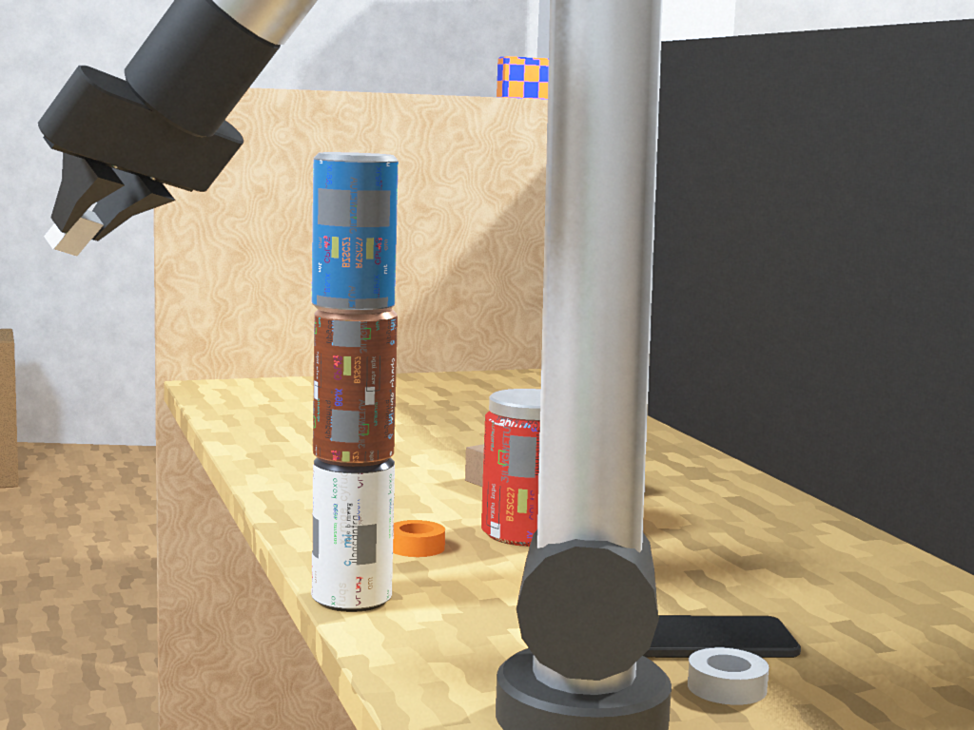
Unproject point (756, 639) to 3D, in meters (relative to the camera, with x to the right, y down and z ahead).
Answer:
(0.209, 0.212, 1.059)

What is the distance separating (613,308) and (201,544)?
134.2cm

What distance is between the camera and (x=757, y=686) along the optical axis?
3.156ft

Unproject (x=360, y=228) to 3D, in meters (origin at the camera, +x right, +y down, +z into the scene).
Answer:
(-0.096, -0.104, 1.045)

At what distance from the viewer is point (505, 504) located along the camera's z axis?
4.207 ft

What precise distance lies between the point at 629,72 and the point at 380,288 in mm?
321

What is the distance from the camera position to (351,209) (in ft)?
3.42

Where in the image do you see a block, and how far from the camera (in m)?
(75, 235), 0.887 m

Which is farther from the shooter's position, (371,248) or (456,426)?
(456,426)

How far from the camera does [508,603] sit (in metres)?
1.14

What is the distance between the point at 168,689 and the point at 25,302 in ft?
8.34

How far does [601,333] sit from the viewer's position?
840mm

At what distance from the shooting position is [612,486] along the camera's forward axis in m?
0.86

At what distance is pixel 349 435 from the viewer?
107.5cm

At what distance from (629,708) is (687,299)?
127.8 centimetres

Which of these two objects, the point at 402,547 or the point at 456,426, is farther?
the point at 456,426

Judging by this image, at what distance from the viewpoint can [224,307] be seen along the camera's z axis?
198.9 centimetres

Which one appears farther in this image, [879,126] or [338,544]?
[879,126]

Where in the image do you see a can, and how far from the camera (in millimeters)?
(354, 388), 1068 millimeters
